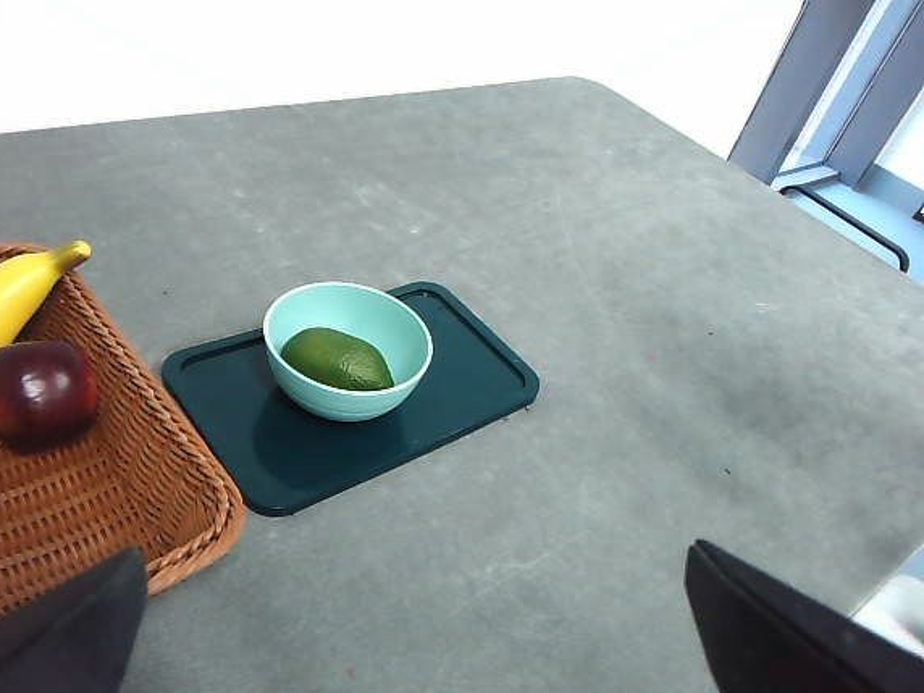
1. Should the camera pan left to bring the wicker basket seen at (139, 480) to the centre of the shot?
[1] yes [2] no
[1] yes
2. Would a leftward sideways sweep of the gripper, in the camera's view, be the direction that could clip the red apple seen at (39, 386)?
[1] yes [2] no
[1] yes
